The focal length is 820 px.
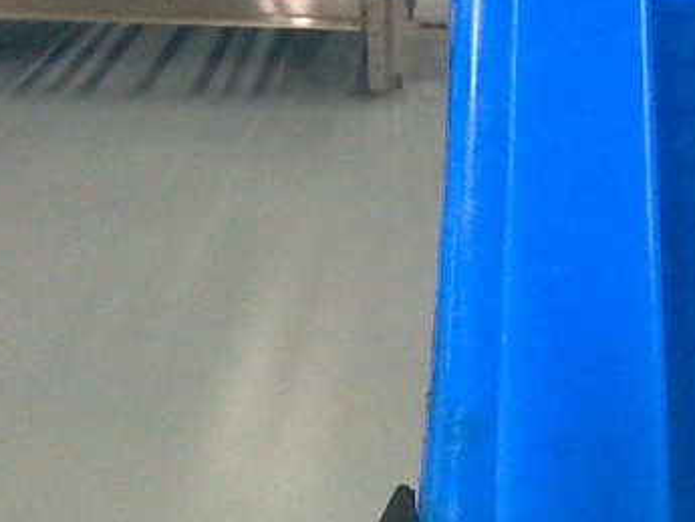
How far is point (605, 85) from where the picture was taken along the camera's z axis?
0.083 m

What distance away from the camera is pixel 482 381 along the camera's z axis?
86 millimetres

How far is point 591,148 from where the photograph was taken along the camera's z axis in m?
0.080

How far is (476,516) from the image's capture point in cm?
7.9

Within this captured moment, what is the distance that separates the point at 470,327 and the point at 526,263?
16 millimetres

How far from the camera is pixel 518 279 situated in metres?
0.076

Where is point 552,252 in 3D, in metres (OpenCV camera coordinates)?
(0.020, -0.001, 0.076)

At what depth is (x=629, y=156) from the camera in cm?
7.9

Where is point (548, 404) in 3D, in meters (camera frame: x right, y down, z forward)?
(0.018, 0.013, 0.071)

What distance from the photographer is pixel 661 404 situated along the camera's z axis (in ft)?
0.226

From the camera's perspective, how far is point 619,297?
73 mm

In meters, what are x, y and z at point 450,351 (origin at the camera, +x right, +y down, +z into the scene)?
(0.012, 0.010, 0.091)

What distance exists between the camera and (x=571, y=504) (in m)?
0.067
